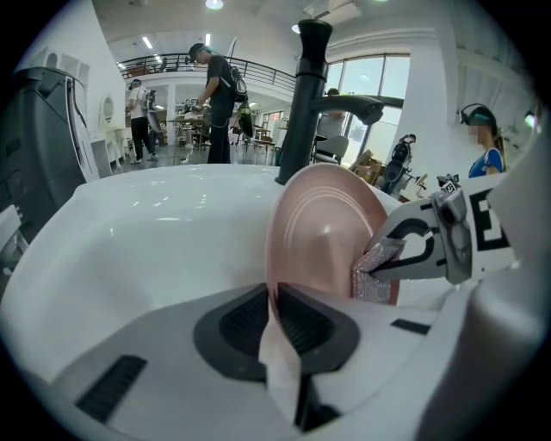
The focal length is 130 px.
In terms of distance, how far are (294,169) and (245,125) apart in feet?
4.927

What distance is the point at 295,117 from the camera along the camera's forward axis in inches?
5.32

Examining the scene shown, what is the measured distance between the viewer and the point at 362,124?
2.985 m

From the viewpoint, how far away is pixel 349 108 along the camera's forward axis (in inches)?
3.68

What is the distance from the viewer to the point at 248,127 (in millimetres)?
1255

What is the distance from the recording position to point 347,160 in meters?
3.745

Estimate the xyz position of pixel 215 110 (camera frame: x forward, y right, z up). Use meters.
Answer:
(1.010, -0.573, 1.096)

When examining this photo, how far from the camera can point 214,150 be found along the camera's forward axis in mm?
1256

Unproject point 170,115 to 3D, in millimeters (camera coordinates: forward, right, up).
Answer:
(2977, -3454, 3524)

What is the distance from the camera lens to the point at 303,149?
0.156m

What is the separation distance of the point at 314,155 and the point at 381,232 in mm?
1896

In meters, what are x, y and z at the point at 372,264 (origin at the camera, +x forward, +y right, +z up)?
(0.129, 0.120, -0.055)

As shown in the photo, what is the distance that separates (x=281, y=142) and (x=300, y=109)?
2.571 metres

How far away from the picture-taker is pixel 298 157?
0.531 ft

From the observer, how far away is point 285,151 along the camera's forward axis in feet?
0.542

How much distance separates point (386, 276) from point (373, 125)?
4.744m
